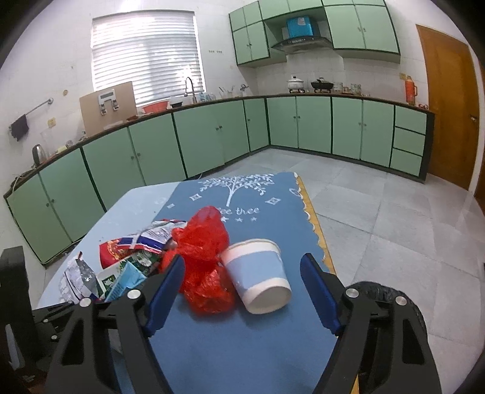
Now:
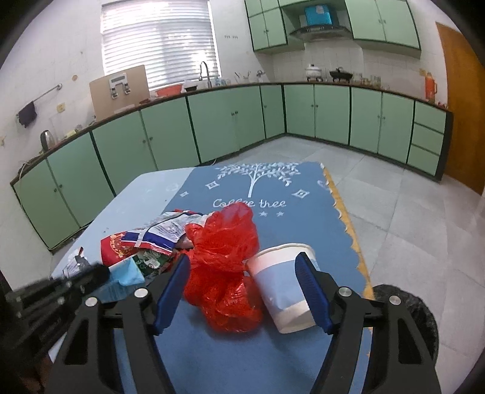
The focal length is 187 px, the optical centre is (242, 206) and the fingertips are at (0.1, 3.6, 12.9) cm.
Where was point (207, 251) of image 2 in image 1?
[186, 244]
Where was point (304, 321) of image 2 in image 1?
[268, 303]
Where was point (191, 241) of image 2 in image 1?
[176, 242]
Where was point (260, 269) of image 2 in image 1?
[230, 260]
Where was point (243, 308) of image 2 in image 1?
[216, 290]
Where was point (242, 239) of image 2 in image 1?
[213, 234]
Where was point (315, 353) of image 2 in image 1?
[282, 333]
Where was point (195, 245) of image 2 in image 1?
[178, 241]
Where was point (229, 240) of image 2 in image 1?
[203, 235]
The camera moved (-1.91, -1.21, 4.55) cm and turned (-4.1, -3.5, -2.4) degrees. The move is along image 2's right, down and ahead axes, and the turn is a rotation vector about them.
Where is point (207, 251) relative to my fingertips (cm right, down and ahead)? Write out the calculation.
In image 1: (186, 244)
Lens distortion: small
Without the rotation = (186, 244) rotated by (4.1, 3.5, 2.4) degrees = (198, 228)
Disparity in y = 228 - 251 = -23 px
Pixels from centre = 228 - 206 = 22 px
Depth = (focal length * move down - pixels from centre * move ahead) / disparity = (187 * (-1.21) - 22 * 4.55) / (-23) = (-226.27 - 100.1) / (-23) = -326.37 / (-23) = 14.2 cm
Right of the camera = (x - centre x) * depth / focal length = (207 - 242) * 14.2 / 187 = -2.7 cm
Down from the camera = (y - centre y) * depth / focal length = (251 - 206) * 14.2 / 187 = 3.4 cm
From the fingertips = (right, down, depth) - fingertips = (-2.7, 3.4, 14.2) - (0.1, 3.6, 12.9) = (-2.8, -0.2, 1.3) cm
Between the fingers? maybe
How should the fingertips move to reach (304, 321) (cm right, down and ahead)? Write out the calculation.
In image 1: (268, 303)
Lens distortion: too large to triangulate
Depth ~ 12.8 cm
Right of the camera ~ 5.2 cm
Down from the camera ~ 9.6 cm
From the fingertips = (right, down, depth) - fingertips = (5.2, 9.6, 12.8) - (0.1, 3.6, 12.9) = (5.1, 6.0, -0.1) cm
Between the fingers? no
